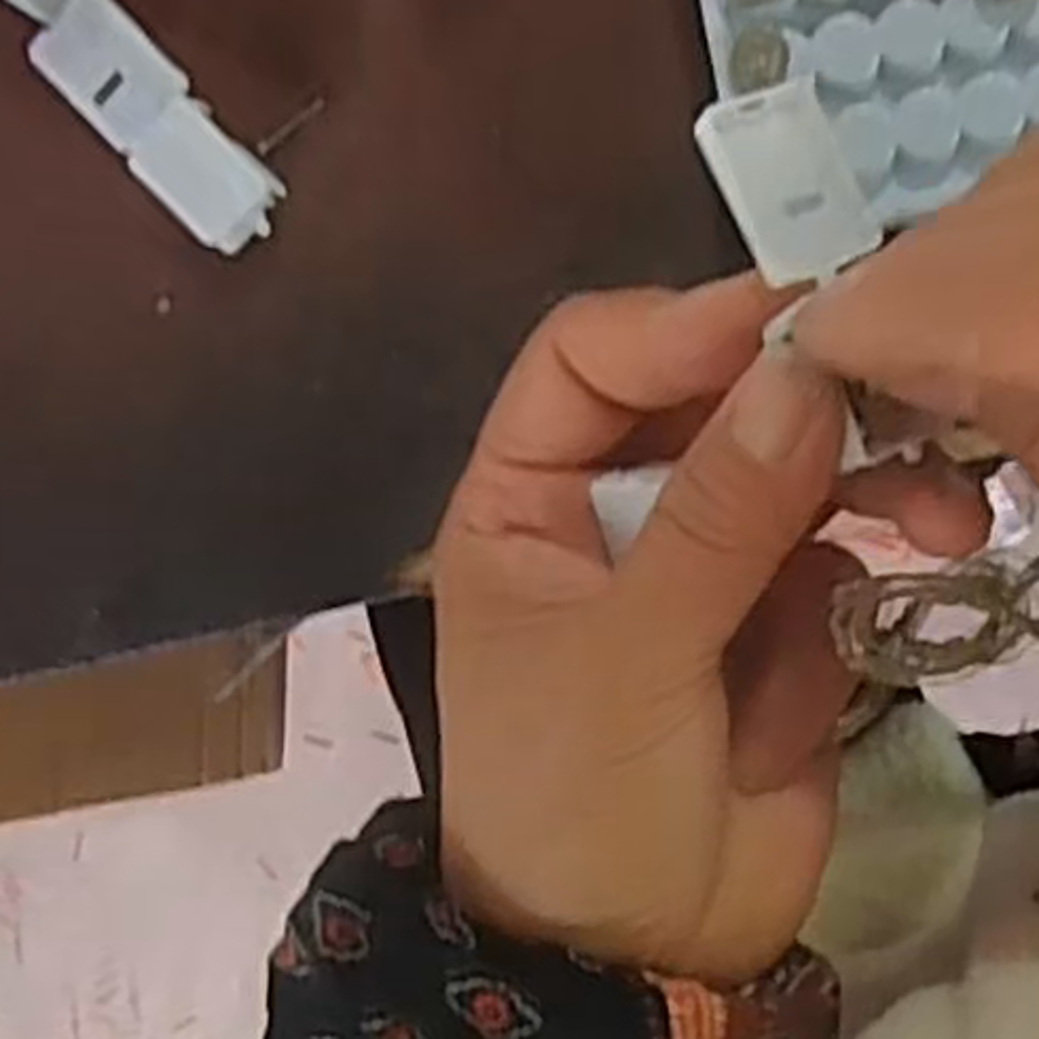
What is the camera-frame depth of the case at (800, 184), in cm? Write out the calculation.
Edges: (738, 96), (828, 280)
True span across the line of sight ~ 3.0 cm
Apparent span = sqrt((828 - 738)**2 + (280 - 96)**2) = 205 px
Focal length ~ 1510 px
Depth = focal length * true span / apparent span = 1510 * 3.0 / 205 = 22.1 cm
